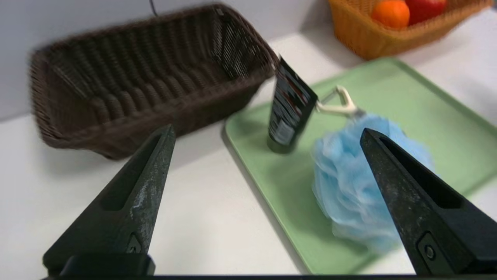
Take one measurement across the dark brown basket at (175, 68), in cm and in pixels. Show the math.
True size ≈ 29.5 cm
Opposite edges: (34, 111), (275, 55)
Apparent size = sqrt((275 - 34)^2 + (111 - 55)^2) = 247 px
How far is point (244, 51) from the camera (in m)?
0.40
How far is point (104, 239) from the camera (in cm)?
6.3
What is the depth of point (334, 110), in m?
0.41
